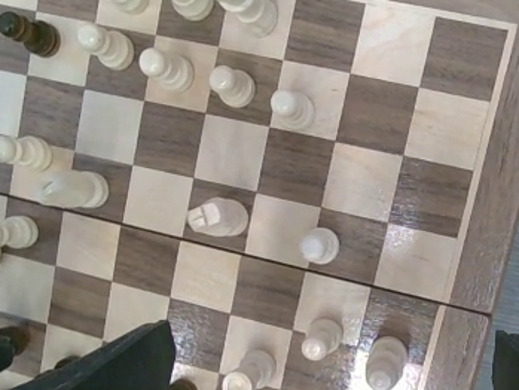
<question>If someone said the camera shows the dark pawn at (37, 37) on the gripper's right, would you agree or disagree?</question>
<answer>disagree</answer>
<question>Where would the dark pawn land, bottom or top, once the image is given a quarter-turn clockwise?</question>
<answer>top</answer>
